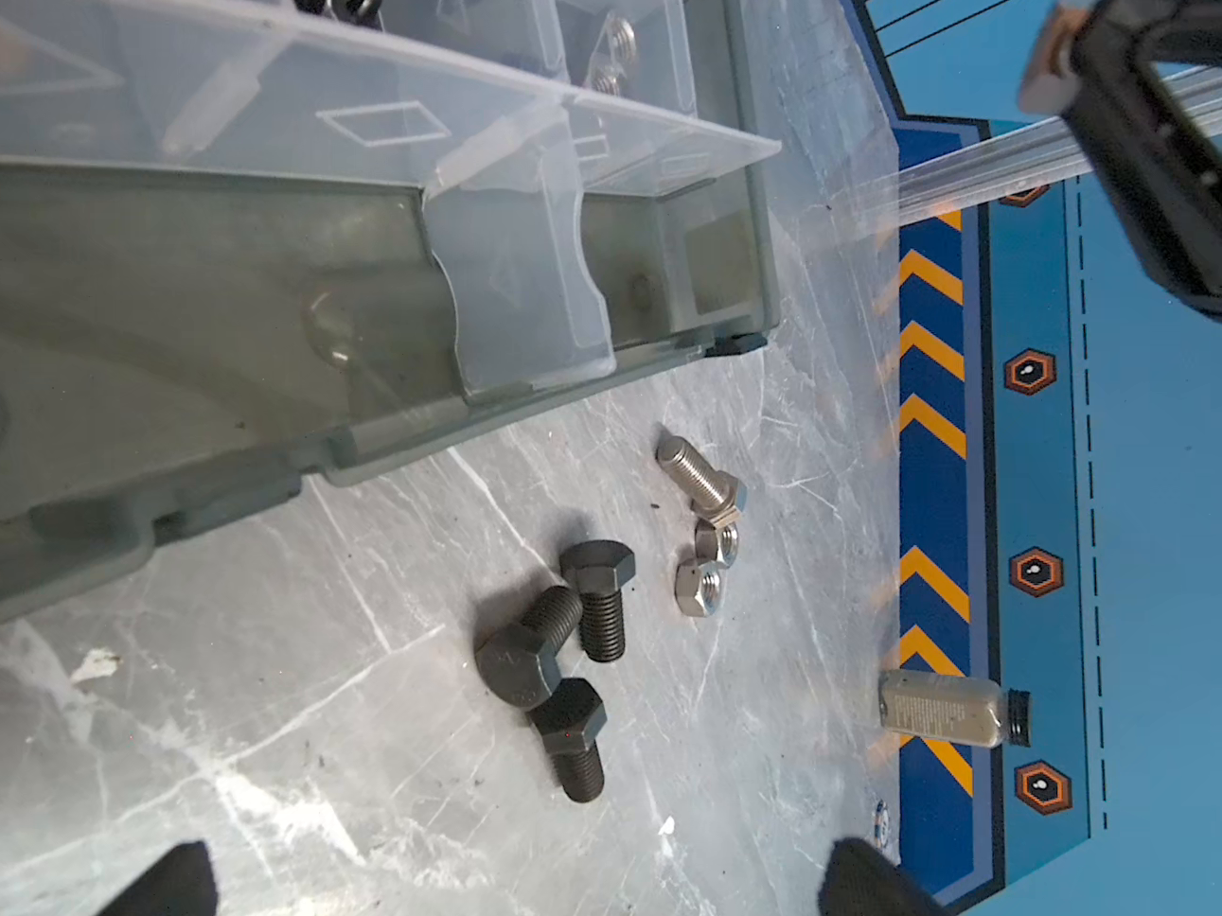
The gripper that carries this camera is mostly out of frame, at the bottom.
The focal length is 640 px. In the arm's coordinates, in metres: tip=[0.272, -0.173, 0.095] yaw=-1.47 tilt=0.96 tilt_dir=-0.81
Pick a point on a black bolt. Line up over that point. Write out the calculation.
Black bolt: pixel (597, 563)
Going straight down, the gripper lands at: (245, 764)
Error right in the picture ≈ 0.118 m
Error up in the picture ≈ 0.042 m
Picture right, in the arm's axes = (cos(yaw), sin(yaw)) = (cos(-1.47), sin(-1.47)) = (0.101, -0.995)
Picture up, in the arm's axes = (-sin(yaw), cos(yaw)) = (0.995, 0.101)
Move = error right × picture right + error up × picture up = 0.118 × (0.101, -0.995) + 0.042 × (0.995, 0.101) = (0.054, -0.113) m
Goal = tip + move = (0.272, -0.173) + (0.054, -0.113) = (0.326, -0.286) m
Distance to move = √(0.054² + (-0.113)²) = 0.125 m
Lined up before moving (within 0.02 m)? 0.125 ≥ 0.02, so no
